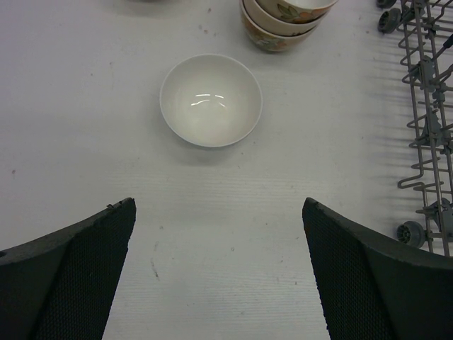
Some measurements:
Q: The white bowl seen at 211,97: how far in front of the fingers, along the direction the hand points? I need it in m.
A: 0.250
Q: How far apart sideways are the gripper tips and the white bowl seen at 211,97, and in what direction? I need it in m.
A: left 0.017
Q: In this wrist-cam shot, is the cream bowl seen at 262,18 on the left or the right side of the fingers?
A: right
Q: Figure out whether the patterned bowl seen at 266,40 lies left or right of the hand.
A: right
